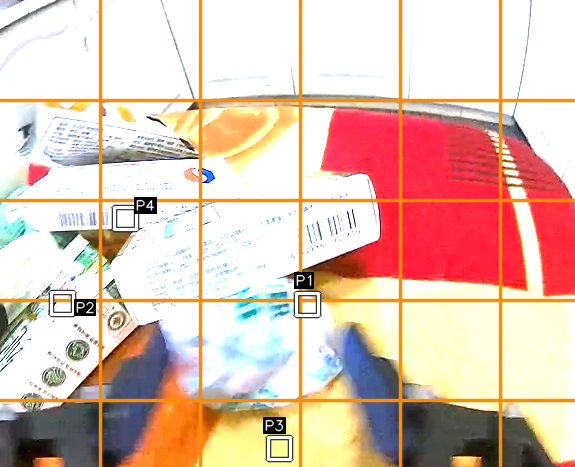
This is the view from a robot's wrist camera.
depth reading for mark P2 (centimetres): 11.0
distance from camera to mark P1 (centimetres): 11.3
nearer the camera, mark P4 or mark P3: mark P3
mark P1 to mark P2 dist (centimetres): 9.9
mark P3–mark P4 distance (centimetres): 12.5
